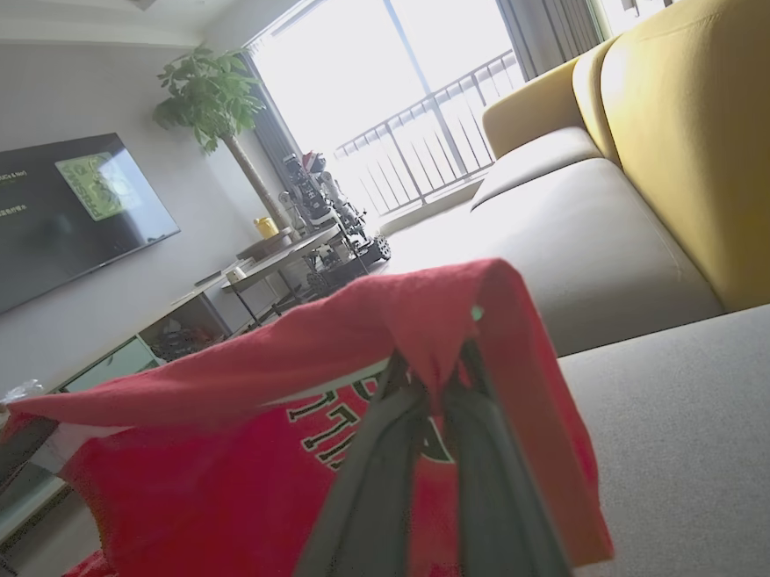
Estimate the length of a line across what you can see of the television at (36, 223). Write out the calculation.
Physical size ≈ 73.9 cm
Edge pixels: (3, 151), (65, 284)
Apparent size = √((65 - 3)² + (284 - 151)²) = 147 px
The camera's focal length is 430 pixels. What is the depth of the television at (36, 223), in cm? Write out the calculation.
Distance = focal length · physical size / apparent size = 430 · 73.9 / 147 = 216.2 cm
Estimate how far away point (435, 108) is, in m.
3.87
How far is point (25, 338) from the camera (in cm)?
208.7
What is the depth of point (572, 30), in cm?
321.6
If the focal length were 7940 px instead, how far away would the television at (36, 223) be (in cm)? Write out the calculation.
Distance = focal length · physical size / apparent size = 7940 · 73.9 / 147 = 3991.6 cm
